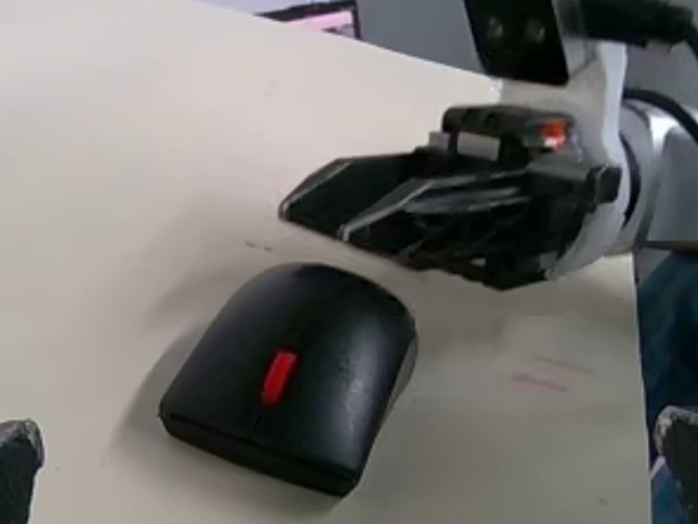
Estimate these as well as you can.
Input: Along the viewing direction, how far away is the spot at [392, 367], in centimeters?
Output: 27 centimeters
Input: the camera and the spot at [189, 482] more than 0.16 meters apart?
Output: yes
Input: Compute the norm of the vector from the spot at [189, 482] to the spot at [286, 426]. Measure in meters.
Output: 0.03 meters
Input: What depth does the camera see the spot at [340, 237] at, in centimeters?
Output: 30 centimeters
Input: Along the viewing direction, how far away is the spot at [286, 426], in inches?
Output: 9 inches
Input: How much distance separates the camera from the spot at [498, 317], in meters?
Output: 0.37 meters
